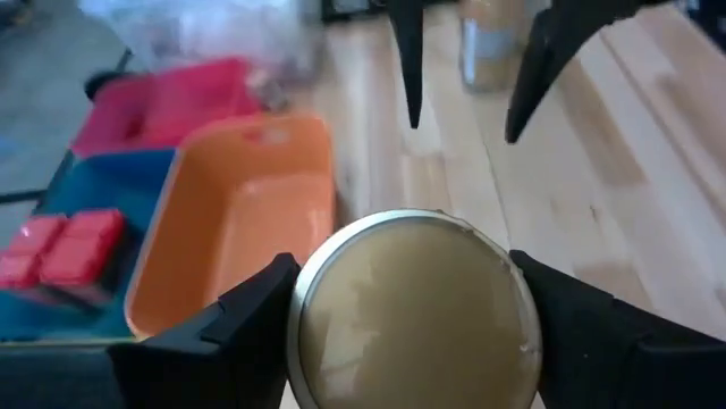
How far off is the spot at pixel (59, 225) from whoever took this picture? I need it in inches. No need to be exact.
12

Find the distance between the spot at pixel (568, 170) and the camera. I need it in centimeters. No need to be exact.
35

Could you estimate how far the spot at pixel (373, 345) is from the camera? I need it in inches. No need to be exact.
3

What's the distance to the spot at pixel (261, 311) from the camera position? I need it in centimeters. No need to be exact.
7

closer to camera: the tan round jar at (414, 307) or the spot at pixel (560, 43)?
tan round jar at (414, 307)

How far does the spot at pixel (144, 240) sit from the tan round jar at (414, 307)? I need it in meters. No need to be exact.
0.33

